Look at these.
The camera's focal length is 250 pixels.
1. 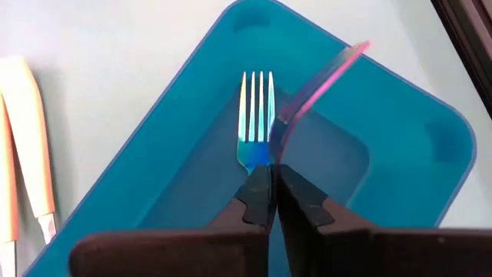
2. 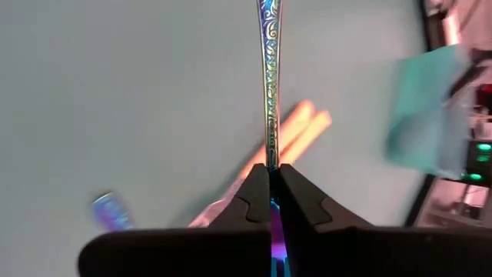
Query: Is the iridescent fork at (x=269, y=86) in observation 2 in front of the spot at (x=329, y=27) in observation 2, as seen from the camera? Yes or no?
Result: yes
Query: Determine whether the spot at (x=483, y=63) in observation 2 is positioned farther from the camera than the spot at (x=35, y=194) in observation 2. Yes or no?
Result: yes
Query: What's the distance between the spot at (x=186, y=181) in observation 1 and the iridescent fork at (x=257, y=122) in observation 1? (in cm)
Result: 6.2
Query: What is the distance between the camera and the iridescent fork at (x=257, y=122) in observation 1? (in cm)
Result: 16.6
